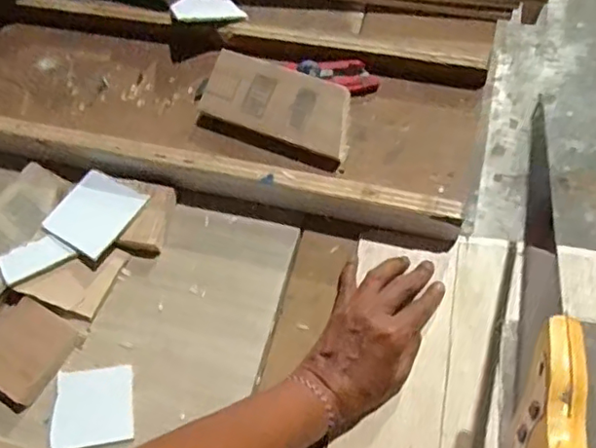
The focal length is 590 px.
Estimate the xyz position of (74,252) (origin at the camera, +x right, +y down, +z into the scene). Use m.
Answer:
(-0.191, 0.025, 0.503)

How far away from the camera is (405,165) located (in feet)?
1.67

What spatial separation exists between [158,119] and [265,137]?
10.7 centimetres

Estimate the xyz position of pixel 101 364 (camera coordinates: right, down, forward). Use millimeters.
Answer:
(-159, 114, 476)

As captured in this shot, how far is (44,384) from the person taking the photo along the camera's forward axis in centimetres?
47.1

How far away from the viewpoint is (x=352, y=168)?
510mm

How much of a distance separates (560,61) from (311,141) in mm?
1203

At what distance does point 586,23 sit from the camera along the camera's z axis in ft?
4.90

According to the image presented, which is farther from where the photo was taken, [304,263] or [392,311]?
[304,263]

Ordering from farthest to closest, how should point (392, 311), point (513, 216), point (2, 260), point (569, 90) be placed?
point (569, 90) > point (513, 216) > point (2, 260) > point (392, 311)

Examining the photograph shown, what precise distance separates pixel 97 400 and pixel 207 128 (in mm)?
251

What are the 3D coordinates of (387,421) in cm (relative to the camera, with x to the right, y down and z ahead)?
(6.6, 14.7, 43.8)

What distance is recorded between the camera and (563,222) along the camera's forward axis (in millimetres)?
1328

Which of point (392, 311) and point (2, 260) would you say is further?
point (2, 260)

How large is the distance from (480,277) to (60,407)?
0.35 metres

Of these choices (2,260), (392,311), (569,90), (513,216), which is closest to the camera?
(392,311)

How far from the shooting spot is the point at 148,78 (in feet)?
1.85

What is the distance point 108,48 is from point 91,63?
24 mm

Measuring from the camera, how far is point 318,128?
0.50 m

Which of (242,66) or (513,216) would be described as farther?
(513,216)

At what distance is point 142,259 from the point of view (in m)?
0.51

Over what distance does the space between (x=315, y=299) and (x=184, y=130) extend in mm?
200

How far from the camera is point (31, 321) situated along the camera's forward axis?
0.48m
